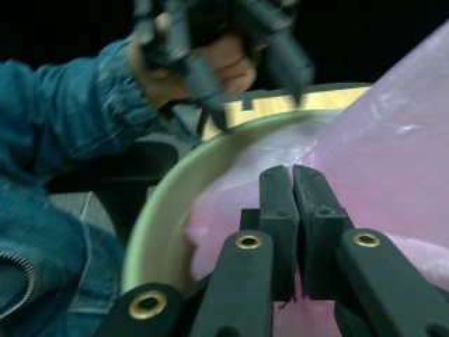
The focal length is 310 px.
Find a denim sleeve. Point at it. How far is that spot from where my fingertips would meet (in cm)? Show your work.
Where the fingertips would meet: at (287, 186), depth ≈ 11.2 cm
Denim sleeve: at (56, 115), depth ≈ 32.9 cm
Ahead = object depth - fingertip depth = 32.9 - 11.2 = 21.7 cm
Right of the fingertips ≈ -23.3 cm
Down from the fingertips ≈ -6.4 cm
Straight-line distance = sqrt(ahead^2 + right^2 + down^2) = sqrt(21.7^2 + (-23.3)^2 + (-6.4)^2) = 32.5 cm
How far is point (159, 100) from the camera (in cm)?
29.7
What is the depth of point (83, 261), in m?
0.288
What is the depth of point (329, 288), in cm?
7.9
